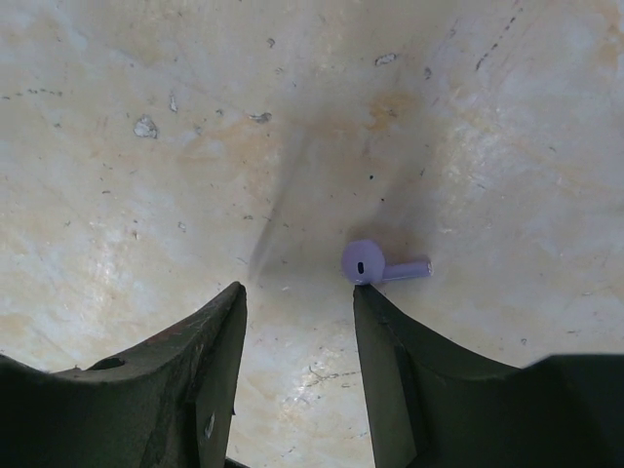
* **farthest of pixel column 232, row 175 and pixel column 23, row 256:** Pixel column 23, row 256
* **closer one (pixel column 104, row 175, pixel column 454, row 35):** Pixel column 454, row 35
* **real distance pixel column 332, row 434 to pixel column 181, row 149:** 155 millimetres
